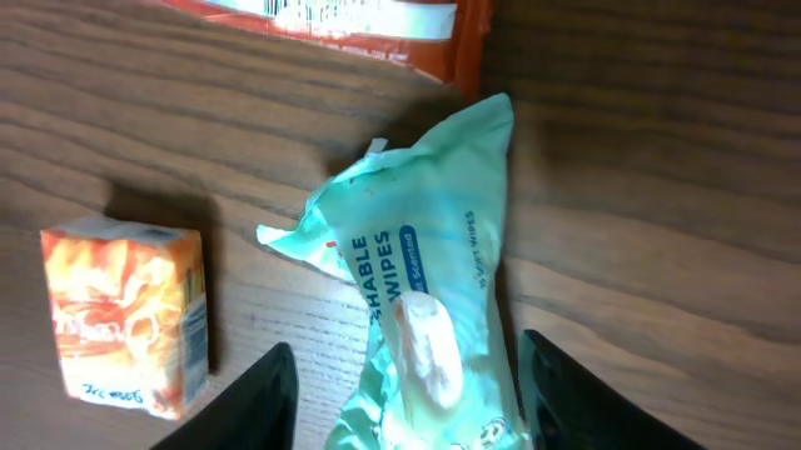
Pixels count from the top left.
In the plane normal to the approach direction, the tool must move to align with the wipes pack @ <398, 230> by 0 in right and 1 in up.
Projected onto the approach axis, the distance from the fingertips to the orange packet @ <123, 266> comes to 2 in.
The side of the gripper that the orange packet @ <123, 266> is on is the left.
